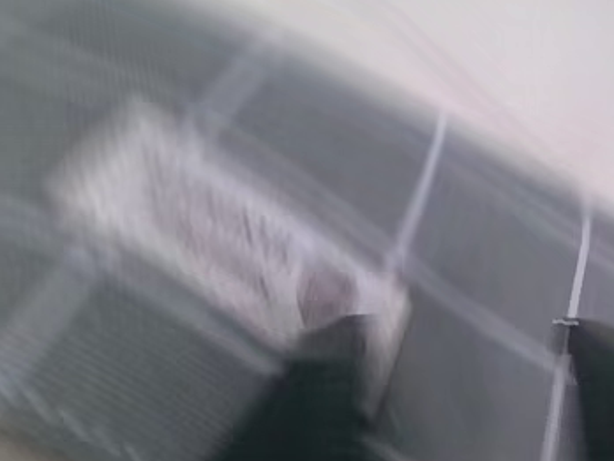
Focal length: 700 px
> Quick one: depth of point (x=415, y=39)?
24.4 centimetres
> Which one is deeper in the image, point (x=115, y=387) or point (x=263, y=103)?
Point (x=263, y=103)
> Which sits in front relative to the camera, point (x=351, y=329) or point (x=99, y=71)?
Point (x=351, y=329)
> Say which is nearer to the lens: point (x=489, y=108) or point (x=420, y=189).
Point (x=420, y=189)
